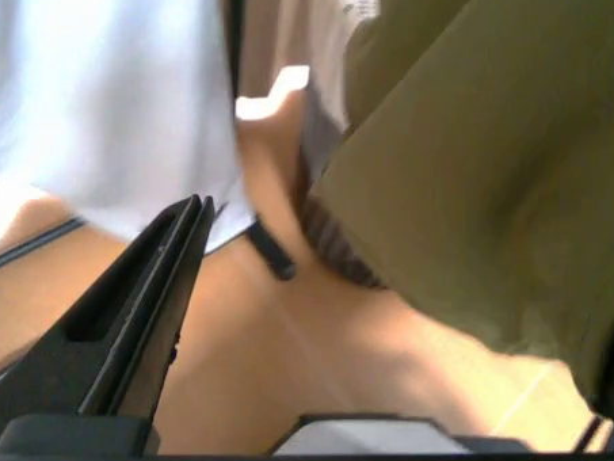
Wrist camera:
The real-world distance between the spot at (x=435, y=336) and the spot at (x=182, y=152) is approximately 61.8 centimeters.
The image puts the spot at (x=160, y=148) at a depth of 37.9 centimeters.
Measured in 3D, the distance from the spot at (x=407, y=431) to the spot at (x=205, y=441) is 33.2 centimeters.
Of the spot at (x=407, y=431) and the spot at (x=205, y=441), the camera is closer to the spot at (x=407, y=431).
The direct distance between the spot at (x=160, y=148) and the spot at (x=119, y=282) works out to 28.4 centimeters.
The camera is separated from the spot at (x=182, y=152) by 38.8 centimeters.
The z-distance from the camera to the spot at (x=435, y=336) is 82.0 centimeters.
